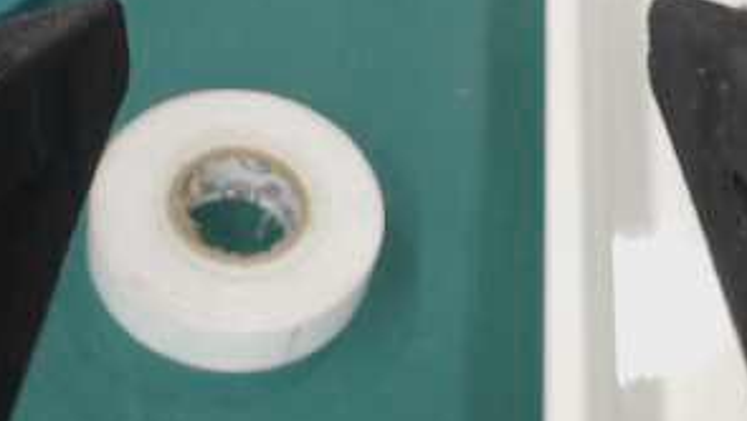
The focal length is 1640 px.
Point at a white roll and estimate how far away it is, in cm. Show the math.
Position in the image: (221, 303)
Edges: (89, 232), (383, 232)
Span in pixels = 383 - 89 = 294 px
True span ~ 7.4 cm
Depth = focal length * true span / span in pixels = 1640 * 7.4 / 294 = 41.3 cm
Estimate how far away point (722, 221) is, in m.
0.14
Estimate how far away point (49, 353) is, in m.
0.40
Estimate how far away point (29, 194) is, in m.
0.13
